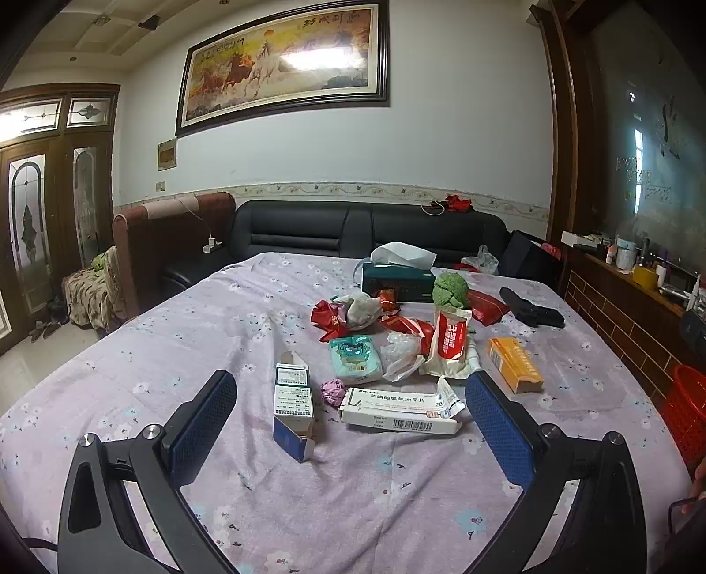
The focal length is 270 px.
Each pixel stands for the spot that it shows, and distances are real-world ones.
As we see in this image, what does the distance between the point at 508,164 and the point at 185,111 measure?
270.9 cm

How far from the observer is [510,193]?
1.492m

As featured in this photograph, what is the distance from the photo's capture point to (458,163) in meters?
1.516

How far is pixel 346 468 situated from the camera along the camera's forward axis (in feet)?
0.638

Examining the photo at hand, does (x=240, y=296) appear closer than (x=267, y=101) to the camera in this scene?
Yes

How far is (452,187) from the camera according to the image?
5.197 ft

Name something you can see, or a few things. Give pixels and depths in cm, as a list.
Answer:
- long white cardboard pill box (399, 411): 24.1 cm
- little pink crumpled paper ball (333, 390): 26.5 cm
- big table (184, 335): 35.9 cm

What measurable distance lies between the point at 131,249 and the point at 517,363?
1666 millimetres

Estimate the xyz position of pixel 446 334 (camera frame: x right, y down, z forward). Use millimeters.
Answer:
(124, 52, 336)

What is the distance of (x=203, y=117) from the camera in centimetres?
172.2

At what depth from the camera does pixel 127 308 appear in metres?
1.236

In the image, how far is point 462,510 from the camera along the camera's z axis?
15.0cm

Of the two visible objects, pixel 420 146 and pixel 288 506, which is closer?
pixel 288 506

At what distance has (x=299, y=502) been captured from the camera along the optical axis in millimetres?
160

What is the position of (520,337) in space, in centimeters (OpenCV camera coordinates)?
(29.1, 7.6, 40.0)

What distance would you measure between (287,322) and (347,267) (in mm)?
324

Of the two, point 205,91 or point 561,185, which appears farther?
point 205,91

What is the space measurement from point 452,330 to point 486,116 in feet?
5.728
